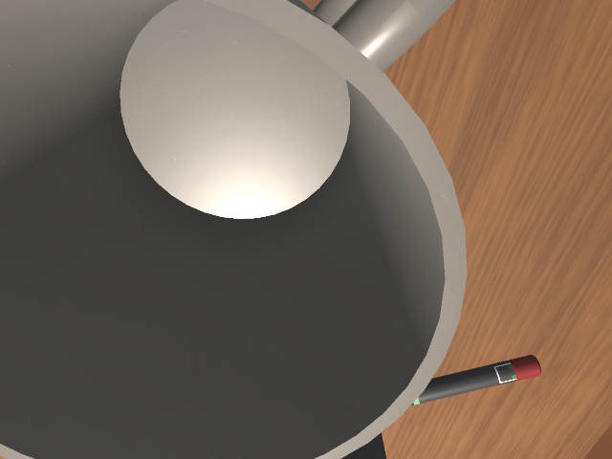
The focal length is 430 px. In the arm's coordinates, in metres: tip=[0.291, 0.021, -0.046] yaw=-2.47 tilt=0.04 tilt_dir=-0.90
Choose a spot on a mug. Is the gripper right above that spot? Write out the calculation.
Mug: at (217, 229)
Where the gripper would land: (292, 257)
Error right in the picture ~ -0.028 m
Error up in the picture ~ 0.022 m
Picture right, in the arm's axes = (cos(yaw), sin(yaw)) = (cos(-2.47), sin(-2.47)) = (-0.783, -0.622)
Picture up, in the arm's axes = (-sin(yaw), cos(yaw)) = (0.622, -0.783)
Move = error right * picture right + error up * picture up = -0.028 * (-0.783, -0.622) + 0.022 * (0.622, -0.783) = (0.036, 0.000) m
New position = tip + move = (0.291, 0.021) + (0.036, 0.000) = (0.327, 0.021) m
Distance to move = sqrt(0.036**2 + 0.000**2) = 0.036 m
Lined up (within 0.02 m)? 0.036 >= 0.02, so no
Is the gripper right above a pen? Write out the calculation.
Pen: at (480, 378)
Where the gripper would land: (292, 257)
Error right in the picture ~ 0.093 m
Error up in the picture ~ -0.066 m
Picture right, in the arm's axes = (cos(yaw), sin(yaw)) = (cos(-2.47), sin(-2.47)) = (-0.783, -0.622)
Picture up, in the arm's axes = (-sin(yaw), cos(yaw)) = (0.622, -0.783)
Move = error right * picture right + error up * picture up = 0.093 * (-0.783, -0.622) + (-0.066) * (0.622, -0.783) = (-0.114, -0.006) m
New position = tip + move = (0.291, 0.021) + (-0.114, -0.006) = (0.177, 0.015) m
Distance to move = sqrt((-0.114)**2 + (-0.006)**2) = 0.114 m
Lined up (within 0.02 m)? 0.114 >= 0.02, so no
